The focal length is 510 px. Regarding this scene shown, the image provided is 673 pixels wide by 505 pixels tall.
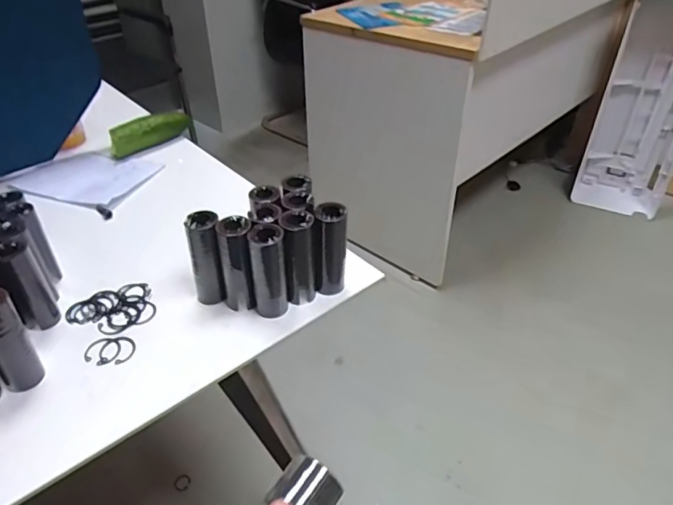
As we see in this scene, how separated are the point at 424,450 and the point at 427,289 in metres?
0.584

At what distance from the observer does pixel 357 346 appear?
141.2cm

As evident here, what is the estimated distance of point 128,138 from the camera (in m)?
0.815

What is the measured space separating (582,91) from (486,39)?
902 mm

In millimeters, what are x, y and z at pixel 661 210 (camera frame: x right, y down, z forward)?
(1114, -143, 1842)

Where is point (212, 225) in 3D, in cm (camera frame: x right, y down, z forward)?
(-12.7, -2.8, 51.1)

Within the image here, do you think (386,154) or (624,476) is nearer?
(624,476)

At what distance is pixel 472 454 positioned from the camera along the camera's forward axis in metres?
1.178

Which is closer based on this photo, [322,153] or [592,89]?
[322,153]

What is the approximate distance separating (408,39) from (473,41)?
0.173 metres

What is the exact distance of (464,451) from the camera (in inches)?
46.59

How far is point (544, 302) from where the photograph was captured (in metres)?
1.694

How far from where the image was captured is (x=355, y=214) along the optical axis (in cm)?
174.4

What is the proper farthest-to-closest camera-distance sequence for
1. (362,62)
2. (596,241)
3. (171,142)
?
(596,241)
(362,62)
(171,142)

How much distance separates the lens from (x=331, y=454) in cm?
113.8

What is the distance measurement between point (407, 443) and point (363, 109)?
957 millimetres

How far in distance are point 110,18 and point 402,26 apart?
1582 mm

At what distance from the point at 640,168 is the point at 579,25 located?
2.157 feet

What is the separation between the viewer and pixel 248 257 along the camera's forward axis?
0.511 m

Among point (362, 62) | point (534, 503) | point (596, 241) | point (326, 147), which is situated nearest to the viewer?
point (534, 503)

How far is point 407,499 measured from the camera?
110.3 centimetres

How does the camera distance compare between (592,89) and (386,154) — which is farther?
(592,89)

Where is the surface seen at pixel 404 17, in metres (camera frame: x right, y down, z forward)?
(0.180, -0.635, 1.390)
